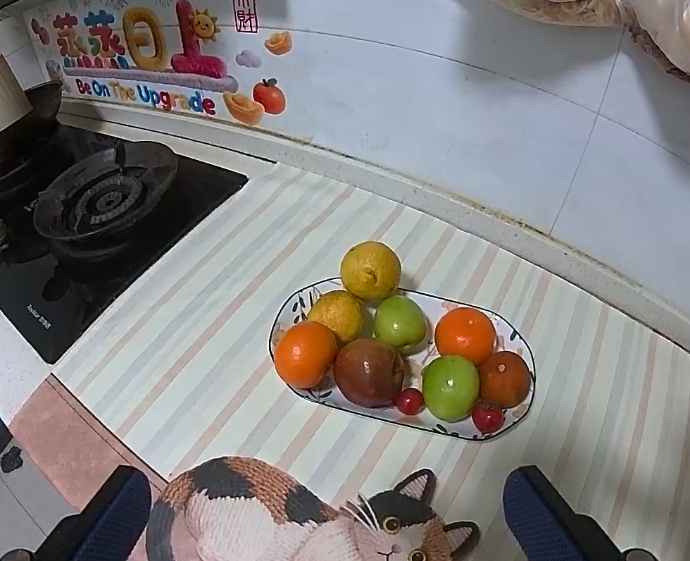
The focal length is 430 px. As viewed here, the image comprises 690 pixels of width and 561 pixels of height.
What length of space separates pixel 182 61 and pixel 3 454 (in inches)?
54.07

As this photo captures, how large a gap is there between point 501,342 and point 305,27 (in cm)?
46.6

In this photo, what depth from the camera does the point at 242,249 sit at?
0.562m

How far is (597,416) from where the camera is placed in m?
0.409

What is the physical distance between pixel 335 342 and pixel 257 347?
112 millimetres

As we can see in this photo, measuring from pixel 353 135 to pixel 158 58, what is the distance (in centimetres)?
41.2

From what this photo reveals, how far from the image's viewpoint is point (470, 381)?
0.373 metres

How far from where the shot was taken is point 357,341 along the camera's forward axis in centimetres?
39.2

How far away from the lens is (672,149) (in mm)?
355

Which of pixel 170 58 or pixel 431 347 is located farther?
pixel 170 58

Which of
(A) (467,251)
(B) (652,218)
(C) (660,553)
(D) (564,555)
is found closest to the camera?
(D) (564,555)

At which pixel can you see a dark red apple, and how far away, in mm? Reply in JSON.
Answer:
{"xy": [369, 371], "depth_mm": 371}

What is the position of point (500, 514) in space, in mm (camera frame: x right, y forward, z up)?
(150, 344, -213)

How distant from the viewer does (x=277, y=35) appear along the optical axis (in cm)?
53.6

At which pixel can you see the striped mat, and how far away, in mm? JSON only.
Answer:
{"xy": [604, 357], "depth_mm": 460}

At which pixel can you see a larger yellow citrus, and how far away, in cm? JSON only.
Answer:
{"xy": [369, 270], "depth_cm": 42.8}

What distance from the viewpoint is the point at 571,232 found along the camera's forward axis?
508 millimetres

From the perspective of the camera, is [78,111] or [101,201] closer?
[101,201]

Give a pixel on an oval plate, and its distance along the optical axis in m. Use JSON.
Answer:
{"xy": [522, 361], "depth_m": 0.385}

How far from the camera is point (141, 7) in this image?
0.594 metres

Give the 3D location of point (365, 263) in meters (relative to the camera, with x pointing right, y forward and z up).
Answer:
(0.021, 0.431, 0.017)

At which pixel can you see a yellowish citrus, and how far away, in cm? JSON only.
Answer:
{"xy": [334, 316], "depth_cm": 41.9}

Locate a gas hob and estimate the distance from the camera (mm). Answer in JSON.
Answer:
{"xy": [97, 230], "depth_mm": 513}
